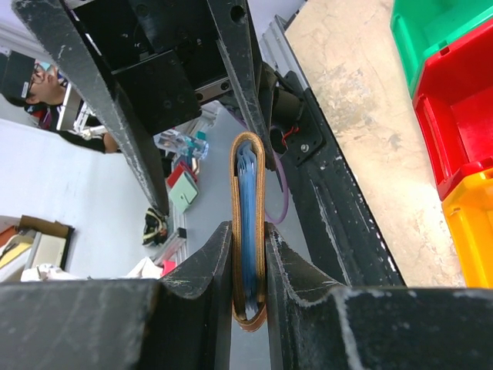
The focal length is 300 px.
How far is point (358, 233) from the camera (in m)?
0.390
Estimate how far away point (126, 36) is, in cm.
17.2
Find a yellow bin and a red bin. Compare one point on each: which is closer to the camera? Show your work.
Yellow bin: pixel (467, 206), depth ≈ 25.8 cm
Red bin: pixel (452, 103), depth ≈ 32.2 cm
Compare the depths: 25.8 < 32.2
Closer to the camera: yellow bin
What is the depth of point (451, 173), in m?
0.270
